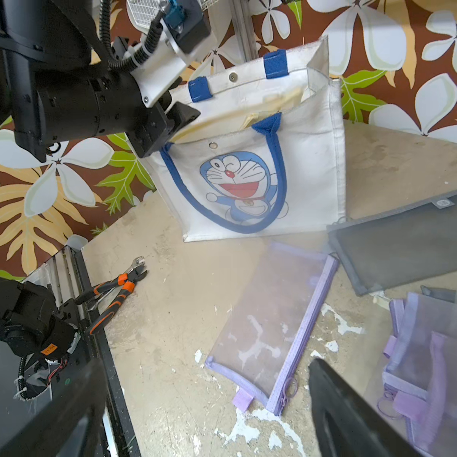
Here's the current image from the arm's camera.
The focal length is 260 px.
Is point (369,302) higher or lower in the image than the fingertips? higher
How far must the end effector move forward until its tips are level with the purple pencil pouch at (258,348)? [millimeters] 198mm
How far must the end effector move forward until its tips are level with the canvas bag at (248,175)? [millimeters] 326mm
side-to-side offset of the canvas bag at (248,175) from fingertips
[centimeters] right: 6.4cm
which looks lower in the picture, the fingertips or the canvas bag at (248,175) the fingertips
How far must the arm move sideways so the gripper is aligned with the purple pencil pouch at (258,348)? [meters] right: 0.075m
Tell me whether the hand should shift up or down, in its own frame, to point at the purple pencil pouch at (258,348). down
